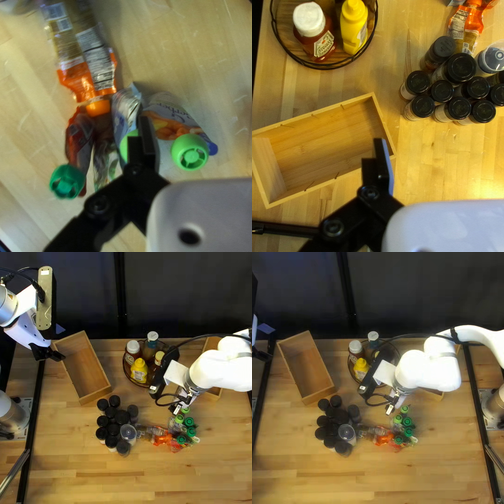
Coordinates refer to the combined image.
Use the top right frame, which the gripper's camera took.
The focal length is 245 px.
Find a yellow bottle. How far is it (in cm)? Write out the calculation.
Location: (353, 27)
Edges: (340, 27), (366, 27)
Apparent size = 366 - 340 = 26 px
Actual size: about 5.0 cm
Distance = focal length * actual size / apparent size = 245 * 5.0 / 26 = 47.1 cm
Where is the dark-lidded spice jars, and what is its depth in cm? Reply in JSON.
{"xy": [459, 68], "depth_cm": 44.8}
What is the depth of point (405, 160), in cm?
57.2
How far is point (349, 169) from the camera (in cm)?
52.9
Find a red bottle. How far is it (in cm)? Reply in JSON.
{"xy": [327, 30], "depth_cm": 47.3}
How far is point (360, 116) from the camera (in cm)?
57.2
